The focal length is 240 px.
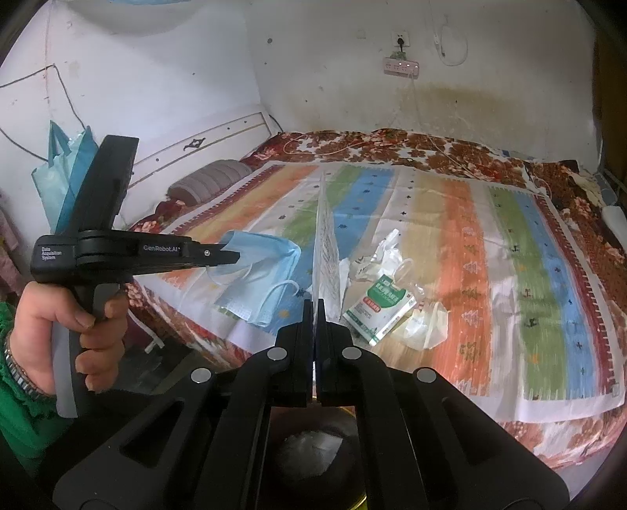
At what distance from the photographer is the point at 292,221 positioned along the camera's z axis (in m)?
0.684

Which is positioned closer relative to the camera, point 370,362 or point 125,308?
point 370,362

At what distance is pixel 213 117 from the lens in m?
1.179

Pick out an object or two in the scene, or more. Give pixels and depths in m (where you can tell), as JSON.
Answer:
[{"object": "striped bed", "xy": [510, 275], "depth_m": 0.394}, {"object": "mask package", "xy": [326, 251]}]

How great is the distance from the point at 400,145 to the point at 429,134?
18.3cm

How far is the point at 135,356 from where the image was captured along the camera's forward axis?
669mm

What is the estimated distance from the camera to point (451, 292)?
0.405 m

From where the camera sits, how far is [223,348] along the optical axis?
43.2 centimetres

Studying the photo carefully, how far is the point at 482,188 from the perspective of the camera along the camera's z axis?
2.361 feet

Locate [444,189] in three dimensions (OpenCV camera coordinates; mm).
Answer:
(463, -203, 731)

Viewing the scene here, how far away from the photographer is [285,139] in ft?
4.501

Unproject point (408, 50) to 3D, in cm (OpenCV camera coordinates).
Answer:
(48.6, -98.9, 83.0)

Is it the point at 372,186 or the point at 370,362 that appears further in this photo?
the point at 372,186

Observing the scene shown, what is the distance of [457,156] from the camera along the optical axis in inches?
35.94

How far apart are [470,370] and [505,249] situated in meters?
0.354

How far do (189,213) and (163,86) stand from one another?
2.545 feet

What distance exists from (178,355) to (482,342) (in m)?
1.122

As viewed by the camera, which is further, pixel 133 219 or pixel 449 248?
pixel 133 219
